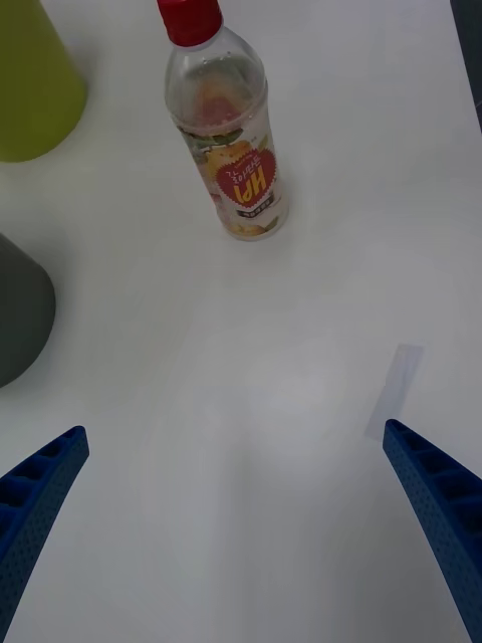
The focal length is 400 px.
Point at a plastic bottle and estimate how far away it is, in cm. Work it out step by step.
Location: (226, 141)
Opposite edges: (175, 125), (267, 110)
Span in the image = √((267 - 175)² + (125 - 110)²) = 93 px
Actual span ≈ 6.2 cm
Depth = focal length · actual span / span in the image = 400 · 6.2 / 93 = 26.7 cm
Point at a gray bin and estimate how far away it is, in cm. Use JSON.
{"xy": [17, 316], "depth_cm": 36.0}
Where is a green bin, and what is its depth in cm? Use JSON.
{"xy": [32, 84], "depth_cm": 41.7}
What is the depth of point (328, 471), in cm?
31.4
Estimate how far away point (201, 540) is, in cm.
32.0
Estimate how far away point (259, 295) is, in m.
0.368
